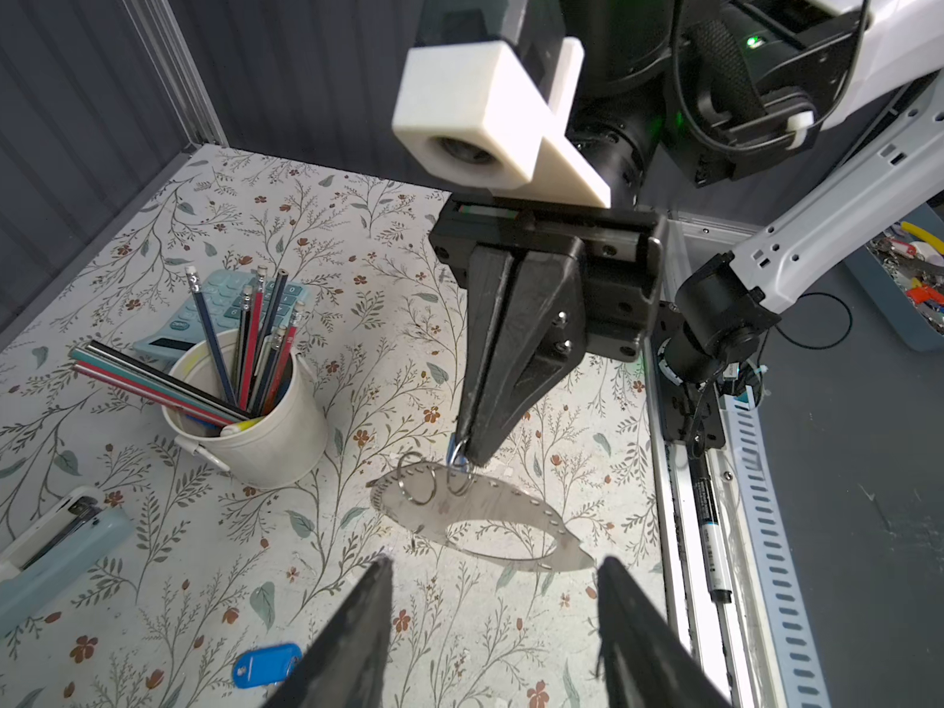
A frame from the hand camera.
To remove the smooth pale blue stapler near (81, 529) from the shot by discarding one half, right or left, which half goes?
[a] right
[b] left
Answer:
b
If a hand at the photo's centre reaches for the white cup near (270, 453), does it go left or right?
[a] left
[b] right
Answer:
a
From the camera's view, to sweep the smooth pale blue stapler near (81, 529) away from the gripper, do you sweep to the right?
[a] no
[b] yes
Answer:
a
